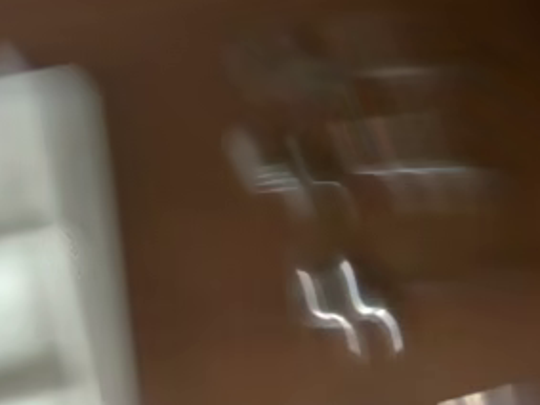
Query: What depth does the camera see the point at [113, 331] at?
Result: approx. 40.0 centimeters
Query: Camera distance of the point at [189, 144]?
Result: approx. 46.0 centimeters
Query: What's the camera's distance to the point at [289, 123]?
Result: approx. 47.2 centimeters
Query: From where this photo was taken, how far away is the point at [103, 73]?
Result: approx. 48.0 centimeters
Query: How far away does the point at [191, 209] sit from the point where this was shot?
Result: approx. 43.9 centimeters
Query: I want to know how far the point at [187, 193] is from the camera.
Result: approx. 44.3 centimeters
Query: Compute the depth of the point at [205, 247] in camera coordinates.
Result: approx. 42.8 centimeters
